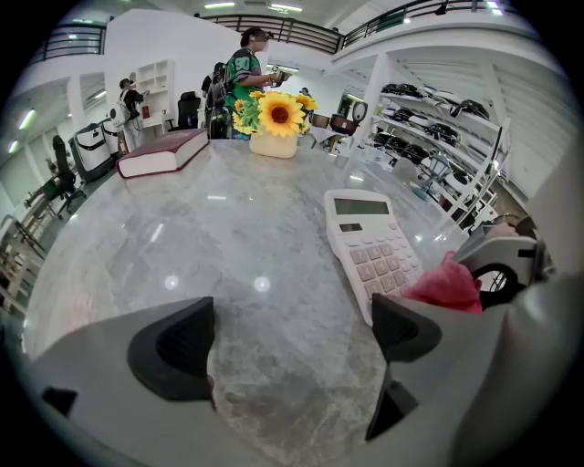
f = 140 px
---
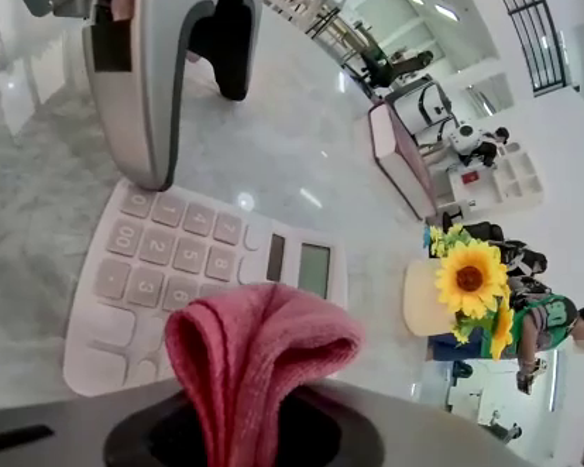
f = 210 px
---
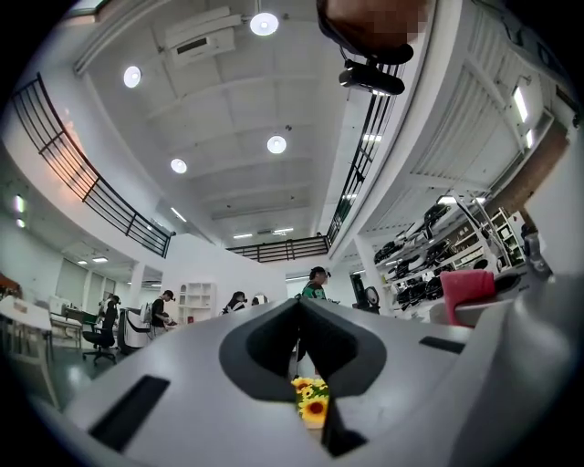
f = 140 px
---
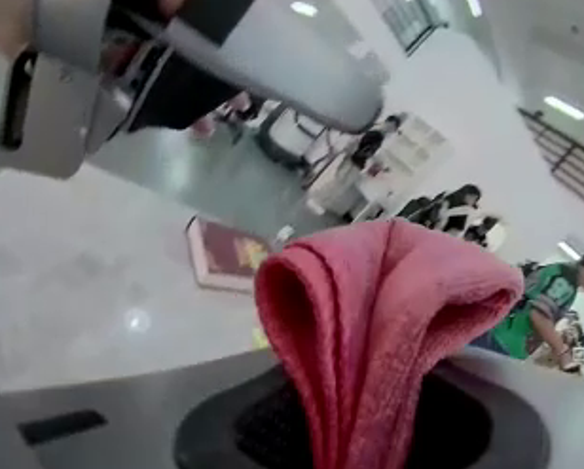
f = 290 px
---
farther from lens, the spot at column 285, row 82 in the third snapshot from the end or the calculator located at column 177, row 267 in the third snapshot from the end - The spot at column 285, row 82 in the third snapshot from the end
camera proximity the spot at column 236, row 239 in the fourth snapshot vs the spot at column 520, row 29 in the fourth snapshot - The spot at column 236, row 239 in the fourth snapshot
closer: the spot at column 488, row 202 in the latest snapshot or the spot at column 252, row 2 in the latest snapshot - The spot at column 252, row 2 in the latest snapshot
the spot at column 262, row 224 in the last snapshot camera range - 281.0 centimeters
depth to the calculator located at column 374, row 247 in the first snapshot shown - 13.9 centimeters
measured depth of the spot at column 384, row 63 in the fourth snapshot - 422.4 centimeters
